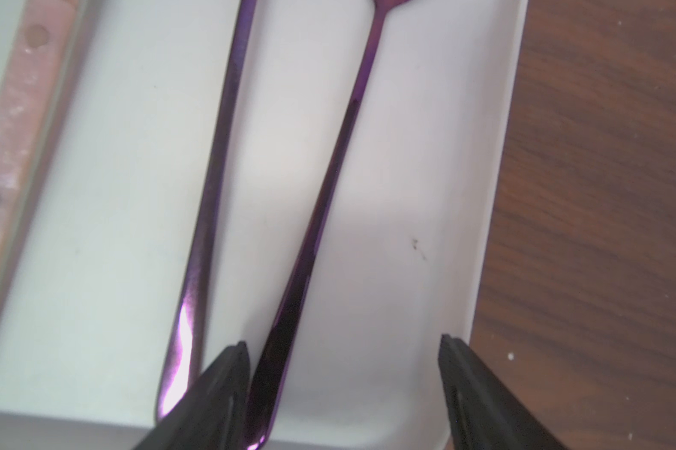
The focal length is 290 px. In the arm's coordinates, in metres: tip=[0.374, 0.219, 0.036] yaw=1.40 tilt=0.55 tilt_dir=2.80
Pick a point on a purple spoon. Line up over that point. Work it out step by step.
Purple spoon: pixel (355, 114)
Where the gripper would land: (335, 347)
Offset right in the picture ≈ 0.007 m
Offset up in the picture ≈ 0.079 m
Picture right, in the arm's axes = (cos(yaw), sin(yaw)) = (cos(1.40), sin(1.40)) = (0.170, 0.985)
Picture up, in the arm's axes = (-sin(yaw), cos(yaw)) = (-0.985, 0.170)
Move = offset right * picture right + offset up * picture up = 0.007 * (0.170, 0.985) + 0.079 * (-0.985, 0.170) = (-0.077, 0.020) m
New position = tip + move = (0.374, 0.219) + (-0.077, 0.020) = (0.297, 0.239) m
Distance to move = sqrt((-0.077)^2 + 0.020^2) = 0.080 m
Lined up before moving (within 0.02 m)? 0.080 >= 0.02, so no
